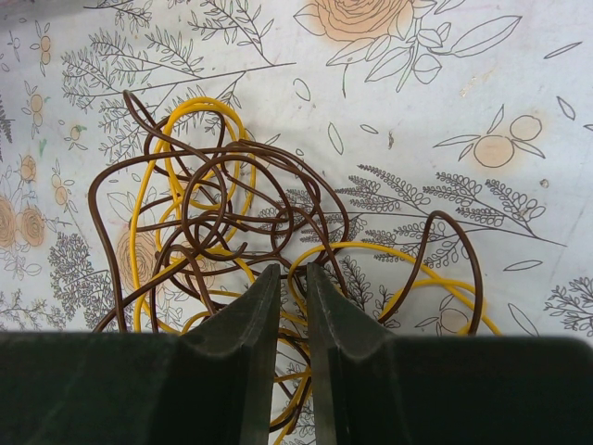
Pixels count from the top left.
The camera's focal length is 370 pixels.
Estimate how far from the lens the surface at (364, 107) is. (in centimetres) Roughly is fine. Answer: 14 centimeters.
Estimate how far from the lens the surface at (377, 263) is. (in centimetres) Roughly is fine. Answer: 14 centimeters.
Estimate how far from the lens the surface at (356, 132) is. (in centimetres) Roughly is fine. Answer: 14 centimeters.
